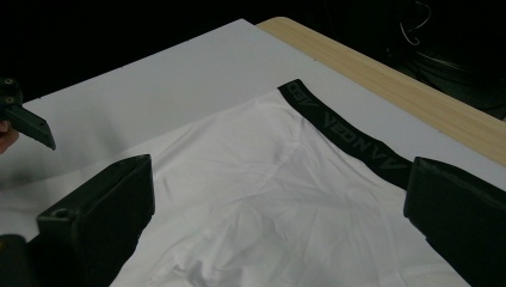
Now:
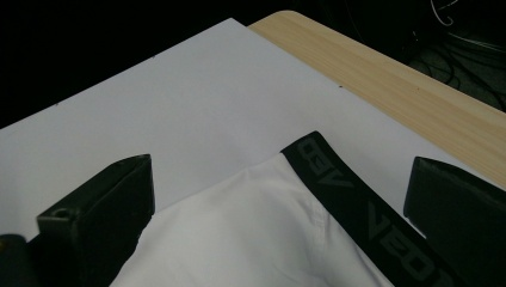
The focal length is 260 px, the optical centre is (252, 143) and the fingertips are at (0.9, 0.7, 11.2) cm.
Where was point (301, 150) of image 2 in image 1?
[288, 88]
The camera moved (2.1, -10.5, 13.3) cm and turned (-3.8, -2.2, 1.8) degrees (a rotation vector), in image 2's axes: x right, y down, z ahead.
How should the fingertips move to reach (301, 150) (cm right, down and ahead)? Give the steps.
Same point in image 1: (288, 88)
Lens distortion: small
Corrected for the turn = (288, 88) rotated by (3.8, 2.2, -1.8) degrees = (297, 68)
Shift in y = 68 - 150 = -82 px
Pixels from centre = 68 - 143 = -75 px
Depth = (focal length · move down - pixels from centre · move ahead) / shift = (260 · (-10.5) - (-75) · 13.3) / (-82) = (-2730 - (-997.5)) / (-82) = -1732.5 / (-82) = 21.1 cm
Right of the camera = (x - centre x) · depth / focal length = (301 - 252) · 21.1 / 260 = 4.0 cm
Down from the camera = (y - centre y) · depth / focal length = (150 - 143) · 21.1 / 260 = 0.6 cm
Offset = (right, down, depth) - fingertips = (4.0, 0.6, 21.1) - (0.9, 0.7, 11.2) = (3.1, -0.1, 9.9) cm
Between the fingers? no
